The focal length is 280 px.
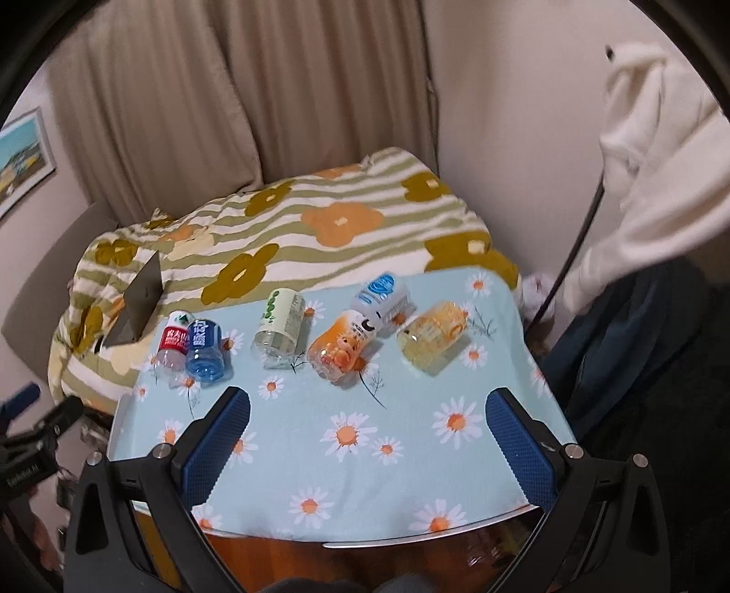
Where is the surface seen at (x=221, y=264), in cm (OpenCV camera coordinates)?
(-54.4, -17.6, 94.8)

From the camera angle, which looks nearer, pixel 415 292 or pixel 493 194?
pixel 415 292

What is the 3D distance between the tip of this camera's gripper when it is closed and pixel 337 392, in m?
0.249

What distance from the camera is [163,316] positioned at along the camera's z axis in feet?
2.660

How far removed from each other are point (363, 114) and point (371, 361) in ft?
4.858

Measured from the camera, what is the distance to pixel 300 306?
42.2cm

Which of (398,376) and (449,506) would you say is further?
(398,376)

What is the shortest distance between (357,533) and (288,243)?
82.5 cm

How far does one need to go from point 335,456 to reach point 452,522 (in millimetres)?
161

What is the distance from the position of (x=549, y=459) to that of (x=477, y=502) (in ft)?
0.840

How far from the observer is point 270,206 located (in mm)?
1146

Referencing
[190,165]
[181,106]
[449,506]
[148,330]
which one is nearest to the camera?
[449,506]

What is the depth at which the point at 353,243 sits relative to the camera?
2.943ft

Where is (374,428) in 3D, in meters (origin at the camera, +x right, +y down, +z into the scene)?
(0.012, 0.144, 0.325)

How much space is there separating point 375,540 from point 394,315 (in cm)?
30.4

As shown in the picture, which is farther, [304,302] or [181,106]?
[181,106]

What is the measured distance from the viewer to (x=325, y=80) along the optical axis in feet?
3.511

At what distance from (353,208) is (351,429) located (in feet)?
2.898

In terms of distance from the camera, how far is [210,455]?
0.073m

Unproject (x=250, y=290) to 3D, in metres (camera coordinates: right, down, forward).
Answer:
(-0.338, -0.059, 0.775)

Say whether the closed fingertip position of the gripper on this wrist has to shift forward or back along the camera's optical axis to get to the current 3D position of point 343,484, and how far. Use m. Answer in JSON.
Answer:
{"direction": "forward", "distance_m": 0.151}

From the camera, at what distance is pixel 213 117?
1035 mm

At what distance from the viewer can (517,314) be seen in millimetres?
362

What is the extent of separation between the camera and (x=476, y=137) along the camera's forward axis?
924 millimetres

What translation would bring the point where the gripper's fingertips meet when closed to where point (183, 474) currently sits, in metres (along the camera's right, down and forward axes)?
(-0.053, 0.010, -0.072)

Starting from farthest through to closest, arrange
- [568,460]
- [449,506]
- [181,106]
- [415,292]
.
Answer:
[181,106]
[415,292]
[449,506]
[568,460]

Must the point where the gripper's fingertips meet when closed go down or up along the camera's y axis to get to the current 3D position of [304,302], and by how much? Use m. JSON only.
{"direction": "up", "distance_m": 0.050}
